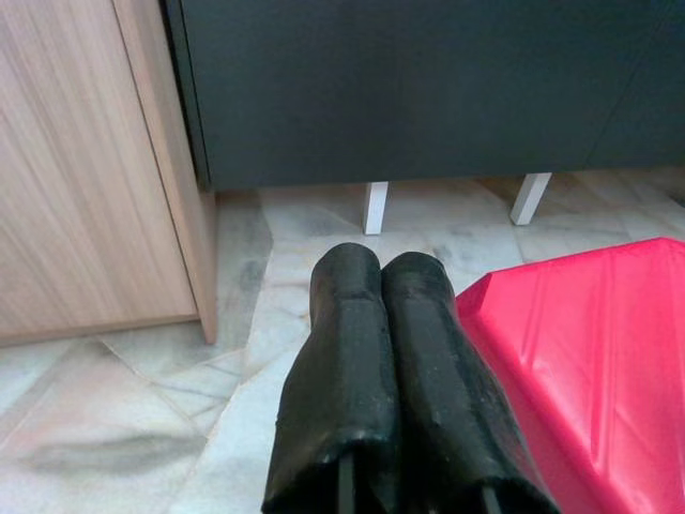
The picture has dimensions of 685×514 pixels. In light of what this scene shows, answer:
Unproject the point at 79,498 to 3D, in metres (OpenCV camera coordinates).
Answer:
(-0.372, 0.338, 0.606)

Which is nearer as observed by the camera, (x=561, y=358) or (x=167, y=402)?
(x=561, y=358)

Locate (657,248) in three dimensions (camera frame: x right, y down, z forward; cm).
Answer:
(28.5, -0.7, 39.5)

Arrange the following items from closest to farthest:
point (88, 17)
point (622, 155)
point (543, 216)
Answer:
point (88, 17)
point (622, 155)
point (543, 216)

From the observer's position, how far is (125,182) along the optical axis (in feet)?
1.75

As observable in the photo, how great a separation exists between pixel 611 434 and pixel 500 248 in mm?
839

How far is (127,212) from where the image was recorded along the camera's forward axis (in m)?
0.56

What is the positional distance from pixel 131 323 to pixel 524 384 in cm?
64.8

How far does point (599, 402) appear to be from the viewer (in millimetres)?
270

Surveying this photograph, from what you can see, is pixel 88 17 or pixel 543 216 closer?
pixel 88 17

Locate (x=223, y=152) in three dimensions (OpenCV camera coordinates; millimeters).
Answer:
(-203, -172, 718)

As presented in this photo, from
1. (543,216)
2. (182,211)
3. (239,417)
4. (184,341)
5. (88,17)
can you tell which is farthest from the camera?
(543,216)

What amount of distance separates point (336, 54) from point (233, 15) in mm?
154

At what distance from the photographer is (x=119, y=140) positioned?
494 millimetres

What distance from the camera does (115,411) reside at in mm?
697

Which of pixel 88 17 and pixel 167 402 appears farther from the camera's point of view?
pixel 167 402

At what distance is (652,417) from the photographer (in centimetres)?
26.4

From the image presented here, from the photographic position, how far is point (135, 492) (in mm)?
617

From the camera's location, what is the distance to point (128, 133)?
0.49 meters

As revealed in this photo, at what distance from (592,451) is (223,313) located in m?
0.72

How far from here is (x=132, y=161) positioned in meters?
0.52

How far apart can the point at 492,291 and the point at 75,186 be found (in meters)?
0.49

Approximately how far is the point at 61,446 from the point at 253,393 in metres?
0.29
